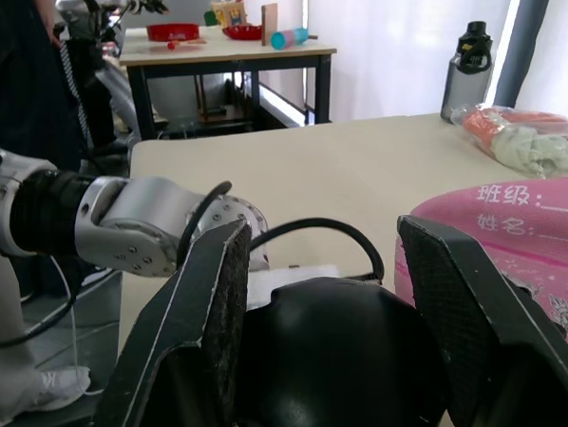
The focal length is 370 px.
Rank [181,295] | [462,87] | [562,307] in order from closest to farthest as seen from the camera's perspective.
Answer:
[181,295], [562,307], [462,87]

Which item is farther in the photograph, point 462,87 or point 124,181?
point 462,87

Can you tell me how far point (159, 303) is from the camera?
0.212ft

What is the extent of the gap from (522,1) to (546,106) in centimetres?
24.2

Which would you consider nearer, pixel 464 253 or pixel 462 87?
pixel 464 253

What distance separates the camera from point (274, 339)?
7.8cm

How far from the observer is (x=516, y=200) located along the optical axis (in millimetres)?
227

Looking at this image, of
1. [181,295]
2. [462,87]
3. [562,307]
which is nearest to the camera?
[181,295]

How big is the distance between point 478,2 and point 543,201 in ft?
3.074

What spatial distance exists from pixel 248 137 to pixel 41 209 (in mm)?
509

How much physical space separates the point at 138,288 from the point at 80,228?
0.131 metres

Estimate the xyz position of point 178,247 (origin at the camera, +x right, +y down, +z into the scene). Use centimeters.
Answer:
(-6.7, 2.1, 23.5)

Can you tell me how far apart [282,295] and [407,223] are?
0.037 meters

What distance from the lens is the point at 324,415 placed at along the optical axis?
0.067 metres

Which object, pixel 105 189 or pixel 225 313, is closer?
pixel 225 313

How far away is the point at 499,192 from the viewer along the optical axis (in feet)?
0.765

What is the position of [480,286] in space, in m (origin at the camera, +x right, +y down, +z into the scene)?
(0.034, 0.013, 0.063)

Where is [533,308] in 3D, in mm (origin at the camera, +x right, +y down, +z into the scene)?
(41, 16, 60)

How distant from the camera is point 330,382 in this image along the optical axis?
70 millimetres

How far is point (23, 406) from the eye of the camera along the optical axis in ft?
3.128

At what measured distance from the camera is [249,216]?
10.34 inches

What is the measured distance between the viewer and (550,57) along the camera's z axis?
77.2cm

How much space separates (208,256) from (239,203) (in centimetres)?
19.1
